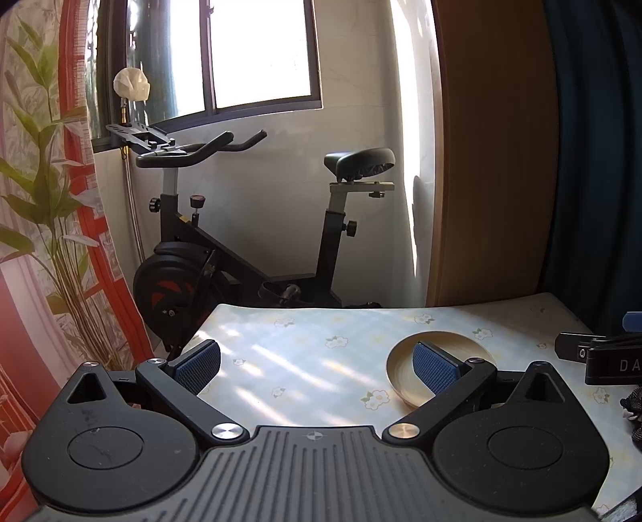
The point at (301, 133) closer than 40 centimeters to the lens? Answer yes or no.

No.

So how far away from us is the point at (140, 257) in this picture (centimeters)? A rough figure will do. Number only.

129

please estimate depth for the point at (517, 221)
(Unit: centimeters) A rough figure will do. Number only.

57

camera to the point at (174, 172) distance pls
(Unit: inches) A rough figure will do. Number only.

36

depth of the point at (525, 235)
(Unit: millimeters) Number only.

585

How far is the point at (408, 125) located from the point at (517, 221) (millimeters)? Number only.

444

